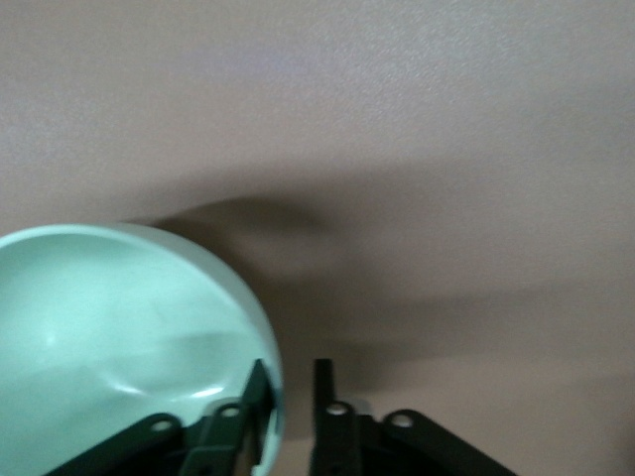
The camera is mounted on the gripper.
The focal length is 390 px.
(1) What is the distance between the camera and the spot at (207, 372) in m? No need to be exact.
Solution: 0.19 m
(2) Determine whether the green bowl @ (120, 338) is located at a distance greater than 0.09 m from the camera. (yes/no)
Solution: yes
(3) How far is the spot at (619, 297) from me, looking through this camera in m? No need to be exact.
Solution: 0.17 m
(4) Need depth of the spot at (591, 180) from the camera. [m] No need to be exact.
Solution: 0.16 m
